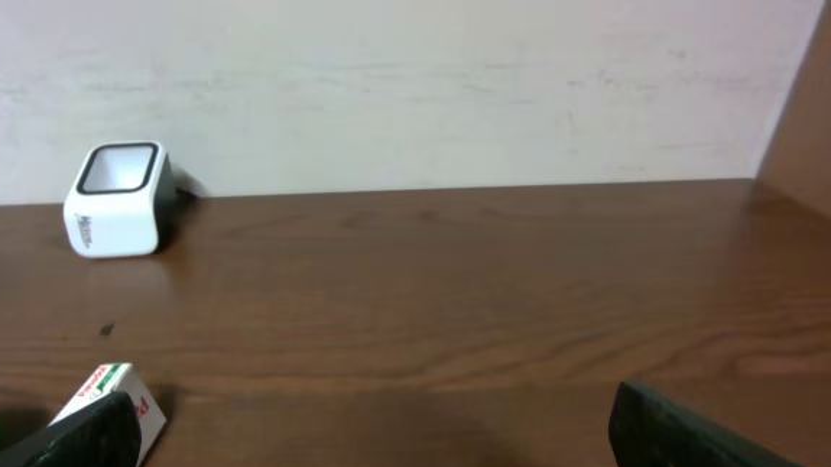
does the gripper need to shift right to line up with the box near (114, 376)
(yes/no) no
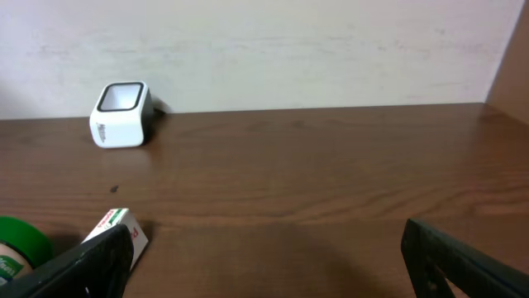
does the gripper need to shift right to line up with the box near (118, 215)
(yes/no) no
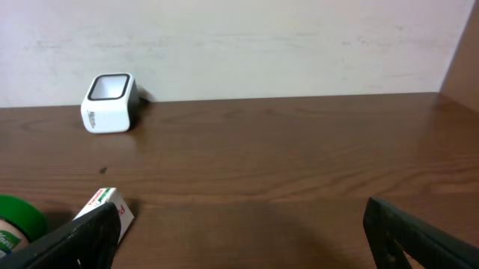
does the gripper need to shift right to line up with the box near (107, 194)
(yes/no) no
